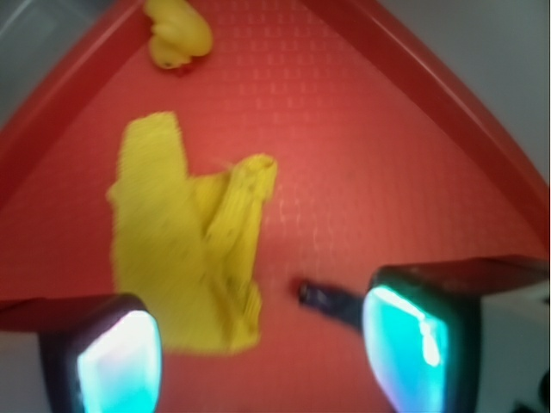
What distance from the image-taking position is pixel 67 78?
128mm

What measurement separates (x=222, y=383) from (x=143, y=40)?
18.3cm

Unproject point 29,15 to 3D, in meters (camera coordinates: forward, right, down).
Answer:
(0.148, -0.139, -0.117)

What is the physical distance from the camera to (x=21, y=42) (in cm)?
14.7

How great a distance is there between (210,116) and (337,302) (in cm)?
11.6

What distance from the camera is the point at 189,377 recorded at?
14.2 centimetres

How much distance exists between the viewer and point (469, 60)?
0.15 metres

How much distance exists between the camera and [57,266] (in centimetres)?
14.1

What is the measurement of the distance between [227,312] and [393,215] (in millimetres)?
101

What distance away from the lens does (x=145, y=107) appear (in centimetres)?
14.5

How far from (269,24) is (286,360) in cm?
18.0

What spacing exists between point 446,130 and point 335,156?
0.224ft

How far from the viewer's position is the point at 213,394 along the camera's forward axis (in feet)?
0.47

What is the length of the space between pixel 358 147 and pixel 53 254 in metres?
0.17

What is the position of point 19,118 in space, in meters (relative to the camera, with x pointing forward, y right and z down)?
(0.126, -0.116, -0.044)

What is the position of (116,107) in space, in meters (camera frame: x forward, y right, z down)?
(0.144, -0.075, -0.054)

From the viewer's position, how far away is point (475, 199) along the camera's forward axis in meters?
0.16

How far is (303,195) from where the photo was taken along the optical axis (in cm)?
15.0
